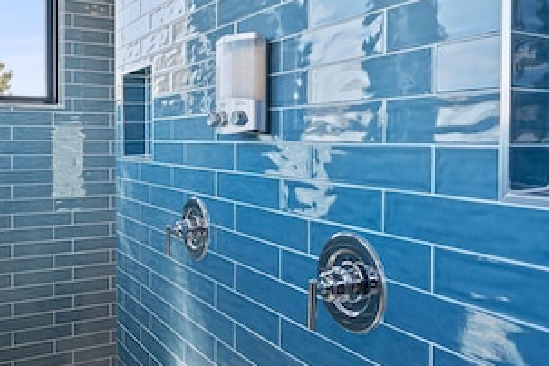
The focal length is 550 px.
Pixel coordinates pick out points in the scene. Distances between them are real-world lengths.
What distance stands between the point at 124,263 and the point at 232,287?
87 centimetres

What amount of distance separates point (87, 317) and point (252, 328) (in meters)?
1.79

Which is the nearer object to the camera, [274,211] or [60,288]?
[274,211]

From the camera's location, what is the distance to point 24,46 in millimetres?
2593

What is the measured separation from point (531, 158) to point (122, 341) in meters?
1.85

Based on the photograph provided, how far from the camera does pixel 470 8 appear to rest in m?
0.79

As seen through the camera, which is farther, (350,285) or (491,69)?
(350,285)

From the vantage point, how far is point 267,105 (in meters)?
1.24

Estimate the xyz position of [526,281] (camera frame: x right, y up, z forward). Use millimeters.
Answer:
(318, -123, 745)

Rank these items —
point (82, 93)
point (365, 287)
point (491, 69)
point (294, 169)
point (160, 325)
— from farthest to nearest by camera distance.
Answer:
point (82, 93) > point (160, 325) > point (294, 169) > point (365, 287) > point (491, 69)

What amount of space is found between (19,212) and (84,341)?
76cm

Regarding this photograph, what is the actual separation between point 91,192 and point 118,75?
2.93ft

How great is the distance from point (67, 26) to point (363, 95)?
212 cm

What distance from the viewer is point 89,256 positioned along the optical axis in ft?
9.22

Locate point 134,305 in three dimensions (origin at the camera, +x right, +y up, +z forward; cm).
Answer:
(-52, -45, 205)

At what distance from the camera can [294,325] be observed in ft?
3.93

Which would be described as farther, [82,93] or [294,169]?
[82,93]

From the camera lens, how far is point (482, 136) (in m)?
0.78

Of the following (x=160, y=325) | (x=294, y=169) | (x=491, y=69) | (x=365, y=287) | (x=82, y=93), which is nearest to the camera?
(x=491, y=69)

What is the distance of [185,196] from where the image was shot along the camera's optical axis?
64.2 inches

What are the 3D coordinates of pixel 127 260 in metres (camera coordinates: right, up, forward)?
(-0.57, -0.29, 2.10)

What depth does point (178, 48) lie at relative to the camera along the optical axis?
163cm

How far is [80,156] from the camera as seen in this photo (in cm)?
273
